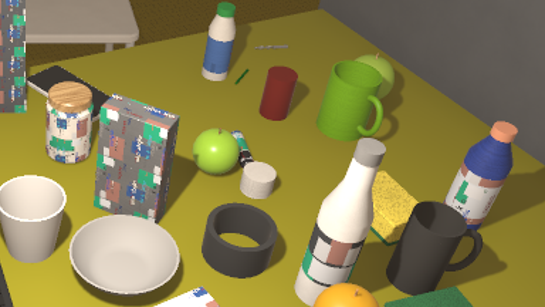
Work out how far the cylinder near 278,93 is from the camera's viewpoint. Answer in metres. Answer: 1.231
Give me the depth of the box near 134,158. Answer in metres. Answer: 0.938
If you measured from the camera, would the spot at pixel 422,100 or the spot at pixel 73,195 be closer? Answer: spot at pixel 73,195
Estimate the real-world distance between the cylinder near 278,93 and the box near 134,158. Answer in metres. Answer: 0.360
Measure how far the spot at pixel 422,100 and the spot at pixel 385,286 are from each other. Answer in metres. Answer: 0.494
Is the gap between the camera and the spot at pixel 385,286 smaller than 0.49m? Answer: No.
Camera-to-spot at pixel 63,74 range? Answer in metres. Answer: 1.235
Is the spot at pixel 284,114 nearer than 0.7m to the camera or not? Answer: No.
